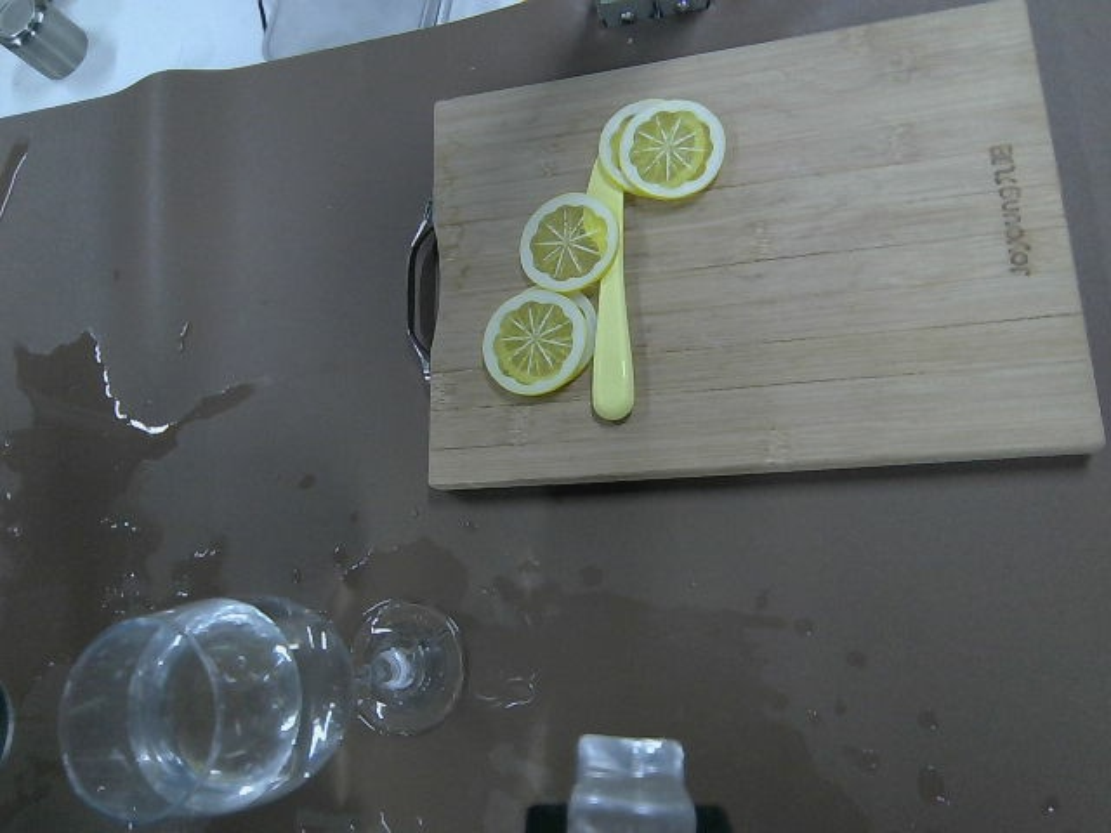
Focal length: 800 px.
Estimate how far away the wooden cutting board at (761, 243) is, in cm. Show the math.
Actual size ≈ 32.2 cm
Edges: (440, 263), (1064, 225)
Size in pixels = √((1064 - 440)² + (263 - 225)²) = 625 px
Depth = focal length · actual size / size in pixels = 800 · 32.2 / 625 = 41.2 cm
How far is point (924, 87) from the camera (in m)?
0.417
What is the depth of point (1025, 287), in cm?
38.3
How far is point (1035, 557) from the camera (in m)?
0.371
